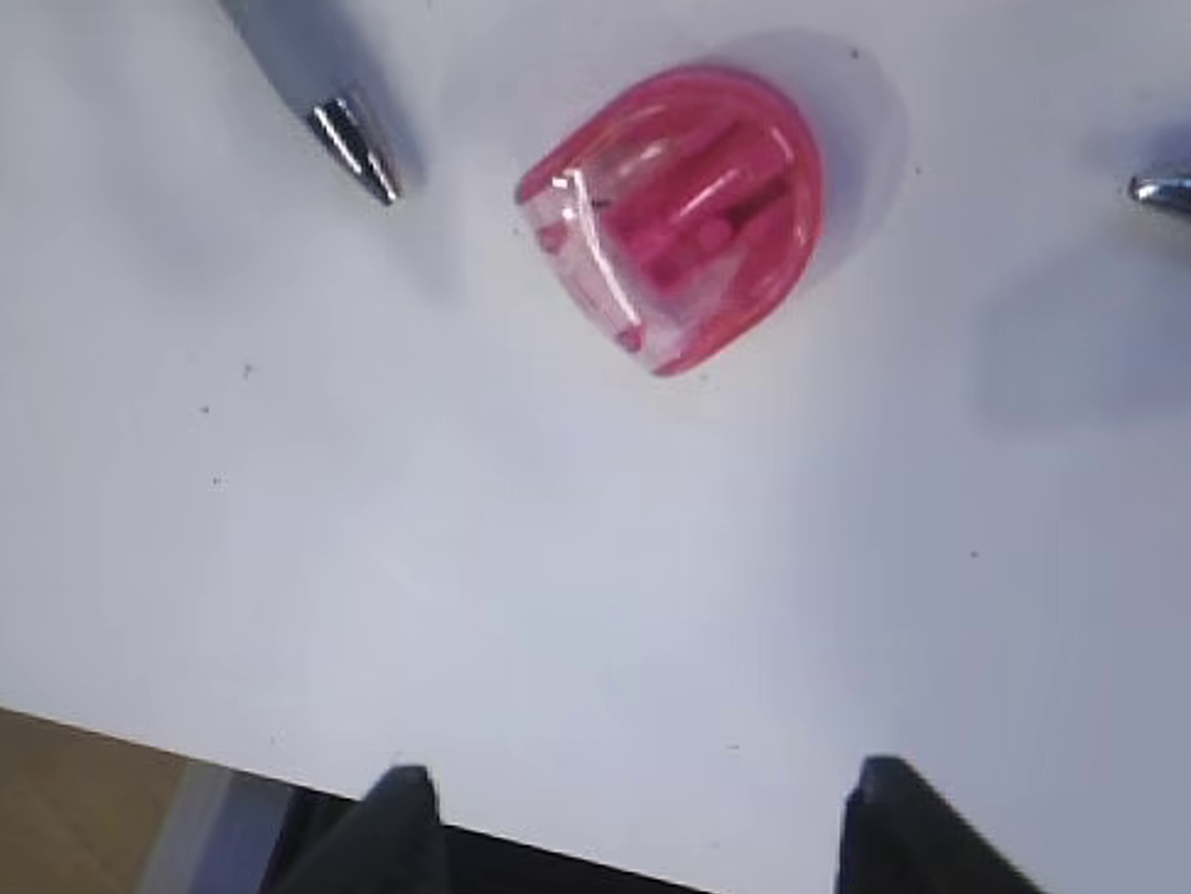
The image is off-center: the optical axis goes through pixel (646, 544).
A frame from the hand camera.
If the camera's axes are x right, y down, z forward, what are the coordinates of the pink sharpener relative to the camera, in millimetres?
(4, -45, 166)

